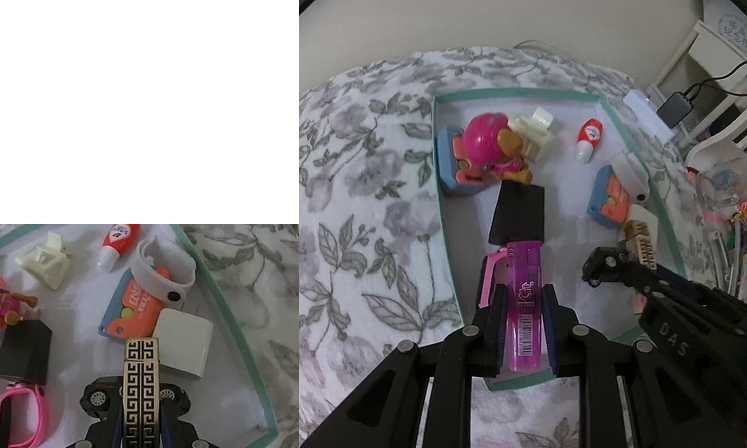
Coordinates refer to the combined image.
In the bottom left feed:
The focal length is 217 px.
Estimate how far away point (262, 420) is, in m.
0.14
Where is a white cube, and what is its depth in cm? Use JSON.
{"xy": [184, 341], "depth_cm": 14.6}
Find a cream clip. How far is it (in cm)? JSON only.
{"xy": [45, 264], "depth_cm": 17.9}
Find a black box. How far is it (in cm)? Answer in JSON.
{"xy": [24, 352], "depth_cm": 15.4}
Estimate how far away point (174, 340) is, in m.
0.15
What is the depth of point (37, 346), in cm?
15.9
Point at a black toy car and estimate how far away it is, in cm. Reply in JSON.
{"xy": [100, 398], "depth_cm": 13.8}
